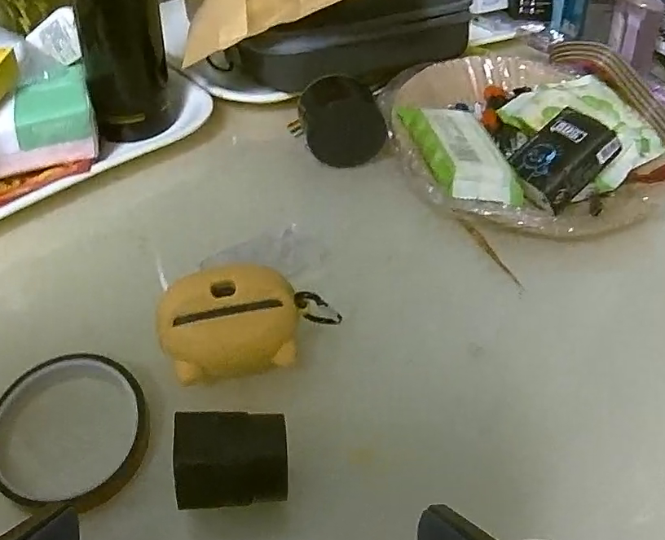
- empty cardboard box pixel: Not found
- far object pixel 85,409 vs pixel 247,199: Pixel 247,199
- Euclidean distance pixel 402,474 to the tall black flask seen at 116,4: 14.2 inches
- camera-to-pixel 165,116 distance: 18.3 inches
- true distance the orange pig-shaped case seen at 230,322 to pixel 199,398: 1.7 inches
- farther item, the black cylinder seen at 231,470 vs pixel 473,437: Pixel 473,437
